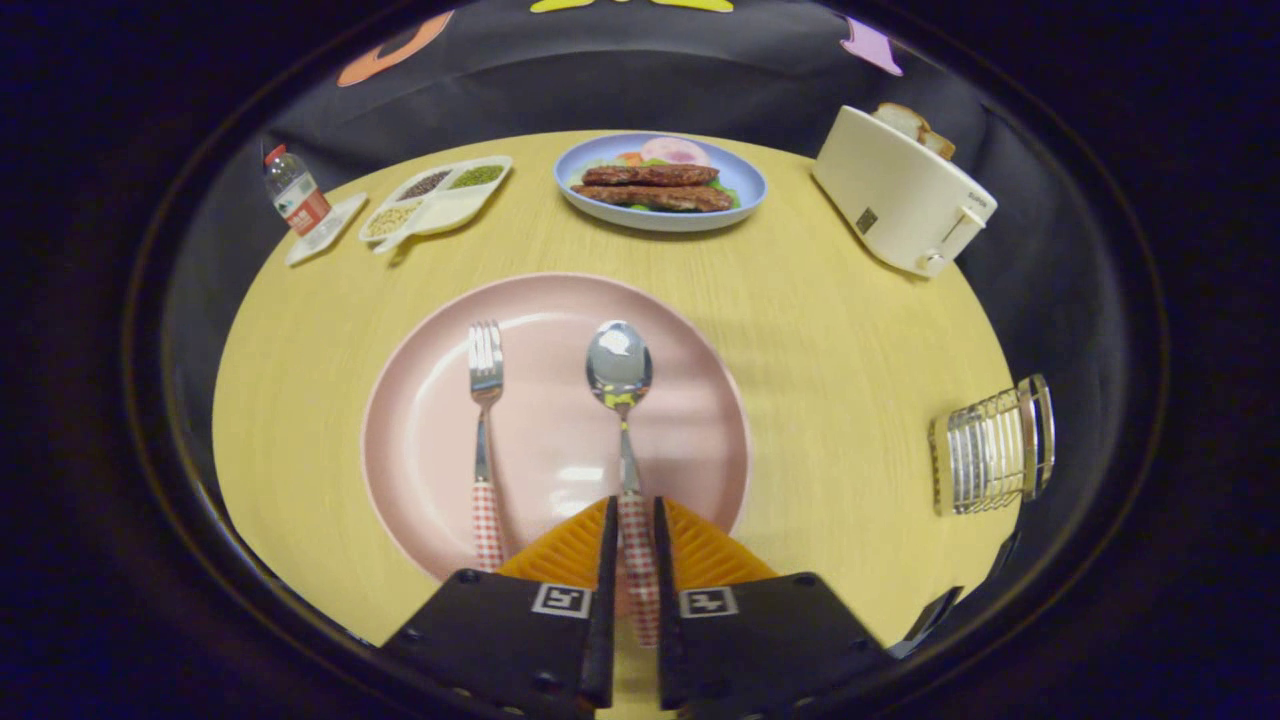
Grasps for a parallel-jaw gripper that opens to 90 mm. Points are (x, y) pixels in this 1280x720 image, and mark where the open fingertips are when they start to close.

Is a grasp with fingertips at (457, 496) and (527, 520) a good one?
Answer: Yes

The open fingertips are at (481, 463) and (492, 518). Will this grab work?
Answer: No

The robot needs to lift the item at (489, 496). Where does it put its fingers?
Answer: [[457, 495], [519, 495]]

